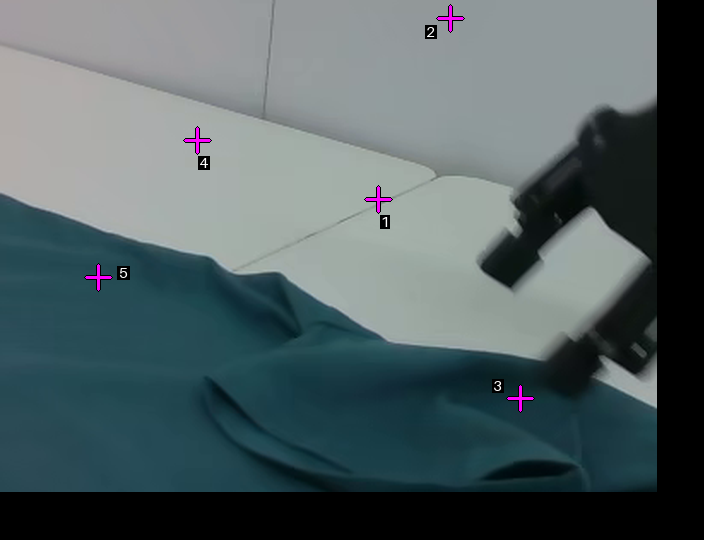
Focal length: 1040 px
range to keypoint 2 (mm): 863
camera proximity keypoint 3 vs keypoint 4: keypoint 3
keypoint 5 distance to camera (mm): 586
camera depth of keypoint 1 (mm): 798
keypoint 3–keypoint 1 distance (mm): 334
